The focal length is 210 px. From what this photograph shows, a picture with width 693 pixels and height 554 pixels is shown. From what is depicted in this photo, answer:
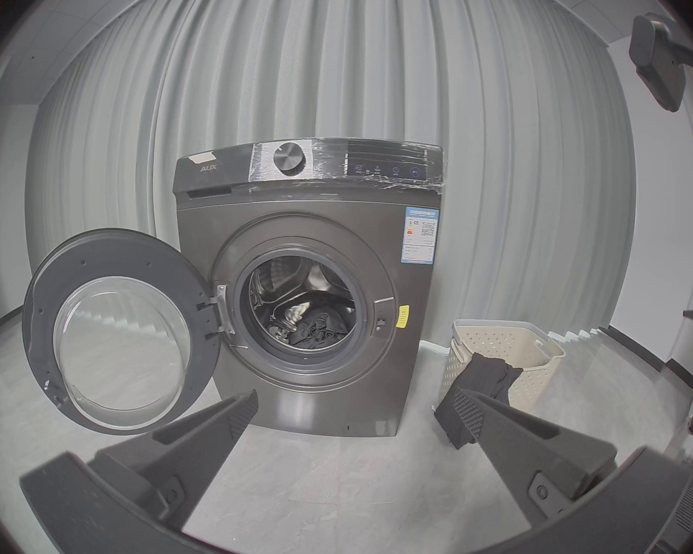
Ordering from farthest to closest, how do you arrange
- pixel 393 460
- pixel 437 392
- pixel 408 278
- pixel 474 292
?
pixel 474 292 → pixel 437 392 → pixel 393 460 → pixel 408 278

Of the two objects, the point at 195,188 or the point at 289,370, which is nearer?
the point at 195,188

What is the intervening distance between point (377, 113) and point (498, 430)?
108.3 cm

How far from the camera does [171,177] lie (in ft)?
2.836

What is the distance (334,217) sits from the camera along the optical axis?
1.341ft

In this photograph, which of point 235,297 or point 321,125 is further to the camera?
point 321,125

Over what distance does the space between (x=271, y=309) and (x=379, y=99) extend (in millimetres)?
1027

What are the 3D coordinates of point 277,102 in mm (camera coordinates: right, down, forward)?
(-326, -831, 802)

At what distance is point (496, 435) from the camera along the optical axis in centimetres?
5.8

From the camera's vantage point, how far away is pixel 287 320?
83.1cm

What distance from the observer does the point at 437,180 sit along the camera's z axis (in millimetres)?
368

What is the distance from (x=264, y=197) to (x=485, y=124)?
1083mm

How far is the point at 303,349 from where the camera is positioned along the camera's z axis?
597 mm

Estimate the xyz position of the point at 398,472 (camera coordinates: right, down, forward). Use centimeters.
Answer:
(15.9, 60.2, 47.7)

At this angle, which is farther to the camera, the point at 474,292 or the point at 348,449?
the point at 474,292

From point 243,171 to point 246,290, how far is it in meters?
0.286

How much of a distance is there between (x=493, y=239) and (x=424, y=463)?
1.046m

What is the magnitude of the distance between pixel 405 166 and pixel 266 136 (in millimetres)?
821

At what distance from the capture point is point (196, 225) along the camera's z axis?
42.7cm

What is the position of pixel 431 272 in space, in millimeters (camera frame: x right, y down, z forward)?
(182, -10, 430)

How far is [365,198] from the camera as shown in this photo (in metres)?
0.394

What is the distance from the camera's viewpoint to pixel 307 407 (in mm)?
558

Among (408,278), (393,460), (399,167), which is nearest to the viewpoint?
(399,167)
